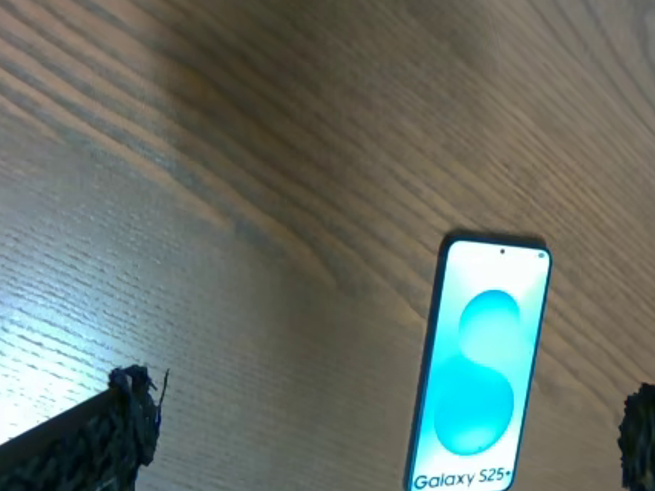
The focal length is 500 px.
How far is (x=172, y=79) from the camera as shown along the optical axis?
0.739 feet

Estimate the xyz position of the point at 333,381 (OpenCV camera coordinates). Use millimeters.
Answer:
(4, 72, 268)

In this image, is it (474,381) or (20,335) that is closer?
(20,335)

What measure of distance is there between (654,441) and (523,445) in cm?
26.6

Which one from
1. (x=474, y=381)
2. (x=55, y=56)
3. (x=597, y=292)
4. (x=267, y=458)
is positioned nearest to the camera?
(x=55, y=56)

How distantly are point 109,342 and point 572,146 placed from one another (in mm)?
278

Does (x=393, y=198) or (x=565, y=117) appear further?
(x=565, y=117)

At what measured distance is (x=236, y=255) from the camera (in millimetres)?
244

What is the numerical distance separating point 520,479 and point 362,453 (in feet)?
0.40

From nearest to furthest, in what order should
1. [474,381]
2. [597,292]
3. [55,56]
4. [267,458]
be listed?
[55,56]
[267,458]
[474,381]
[597,292]

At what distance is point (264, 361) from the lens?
0.838ft

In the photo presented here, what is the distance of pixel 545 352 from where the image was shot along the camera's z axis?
0.31 metres

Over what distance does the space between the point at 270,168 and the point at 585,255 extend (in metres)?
0.21

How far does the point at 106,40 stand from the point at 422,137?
0.15 meters

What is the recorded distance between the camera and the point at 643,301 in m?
0.33

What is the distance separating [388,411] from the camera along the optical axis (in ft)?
0.92

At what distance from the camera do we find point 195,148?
23.2 centimetres

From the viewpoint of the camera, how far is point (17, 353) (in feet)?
0.73

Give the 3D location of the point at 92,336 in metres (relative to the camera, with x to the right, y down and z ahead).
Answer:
(-0.101, 0.040, 0.230)

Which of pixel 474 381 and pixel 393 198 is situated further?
pixel 474 381

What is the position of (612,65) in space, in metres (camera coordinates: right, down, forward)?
(0.182, -0.116, 0.297)

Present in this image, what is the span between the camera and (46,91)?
213 mm

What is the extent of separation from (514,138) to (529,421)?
18.3 cm
